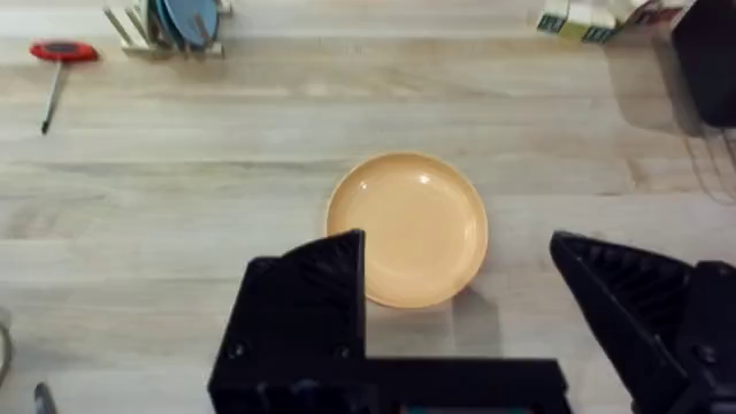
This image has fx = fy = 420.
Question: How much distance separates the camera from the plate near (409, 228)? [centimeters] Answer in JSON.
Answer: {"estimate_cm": 47.2}

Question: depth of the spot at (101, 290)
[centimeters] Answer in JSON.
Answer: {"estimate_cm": 44.8}

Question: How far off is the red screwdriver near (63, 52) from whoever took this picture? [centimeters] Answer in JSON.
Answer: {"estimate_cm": 52.8}

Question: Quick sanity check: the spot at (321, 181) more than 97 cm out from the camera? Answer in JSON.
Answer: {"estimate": false}

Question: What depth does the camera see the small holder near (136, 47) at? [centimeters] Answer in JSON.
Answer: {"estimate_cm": 53.1}

